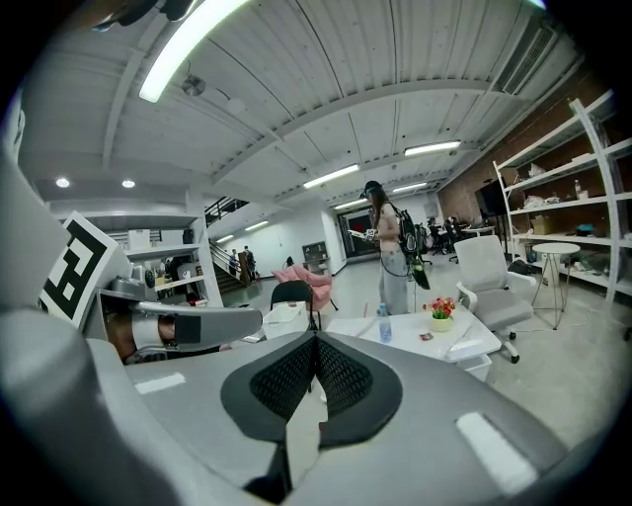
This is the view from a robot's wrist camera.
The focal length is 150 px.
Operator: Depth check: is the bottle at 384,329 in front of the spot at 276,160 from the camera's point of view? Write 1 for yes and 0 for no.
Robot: 1
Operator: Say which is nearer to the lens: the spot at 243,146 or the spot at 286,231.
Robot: The spot at 243,146
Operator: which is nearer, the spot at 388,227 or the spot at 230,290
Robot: The spot at 388,227
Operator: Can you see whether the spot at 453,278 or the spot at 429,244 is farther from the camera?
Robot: The spot at 429,244
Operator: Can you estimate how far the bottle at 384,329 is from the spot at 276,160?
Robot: About 3.14 m
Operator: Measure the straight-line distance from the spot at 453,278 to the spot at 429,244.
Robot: About 1.54 m
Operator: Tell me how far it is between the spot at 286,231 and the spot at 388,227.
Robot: About 4.47 m
